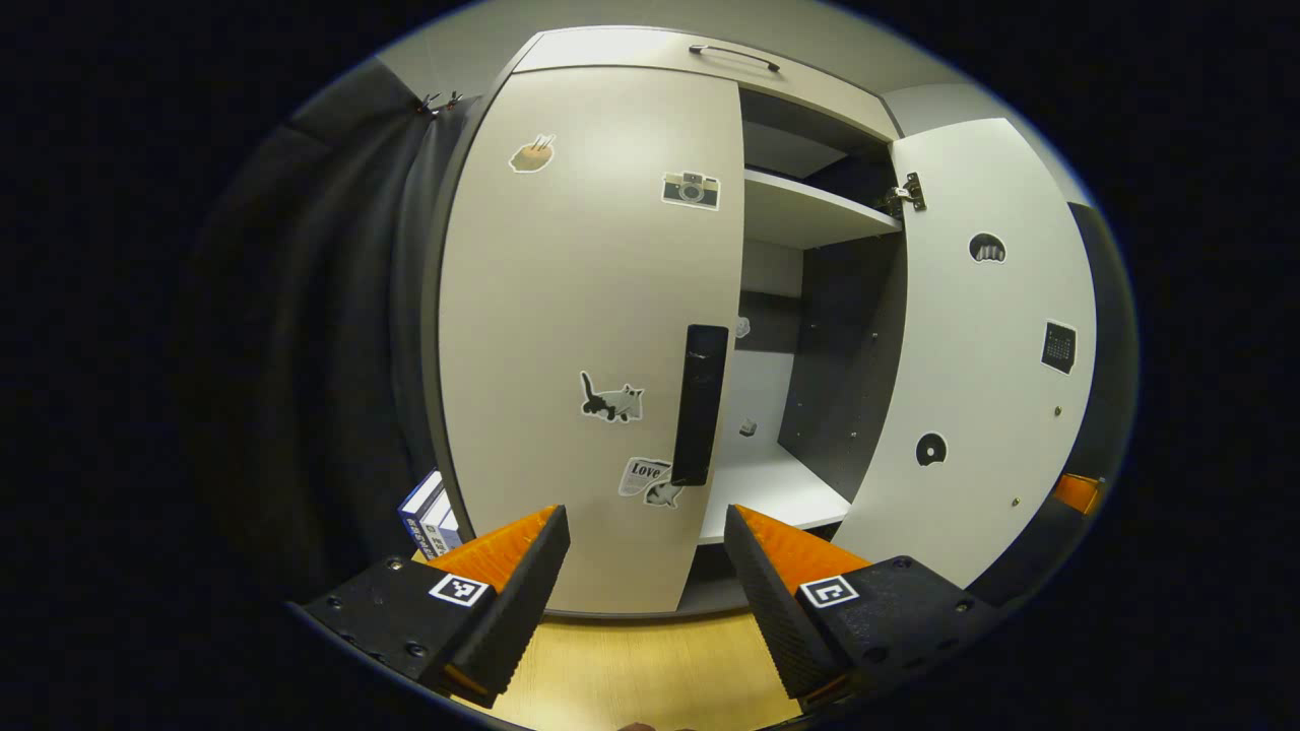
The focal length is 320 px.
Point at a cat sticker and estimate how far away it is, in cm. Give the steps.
Position in the image: (606, 404)
Endpoints: (583, 392), (642, 410)
Size in the image = sqrt((642 - 583)**2 + (410 - 392)**2) = 62 px
Physical size ~ 5.0 cm
Distance = focal length * physical size / size in the image = 320 * 5.0 / 62 = 25.8 cm
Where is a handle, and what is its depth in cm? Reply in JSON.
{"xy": [706, 336], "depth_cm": 21.9}
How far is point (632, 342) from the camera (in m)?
0.247
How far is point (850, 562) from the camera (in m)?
0.077
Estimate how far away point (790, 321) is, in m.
0.564
